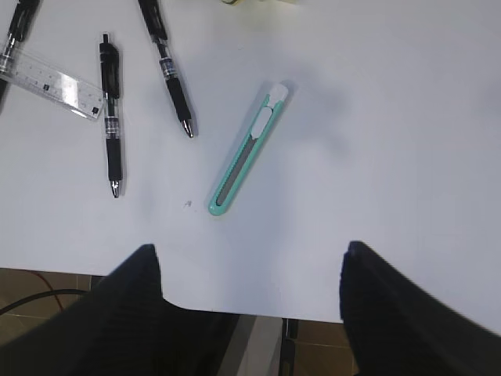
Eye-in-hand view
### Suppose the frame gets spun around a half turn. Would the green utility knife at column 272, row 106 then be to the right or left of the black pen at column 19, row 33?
left

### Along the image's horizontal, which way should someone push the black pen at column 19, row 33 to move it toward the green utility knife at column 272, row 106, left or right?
right

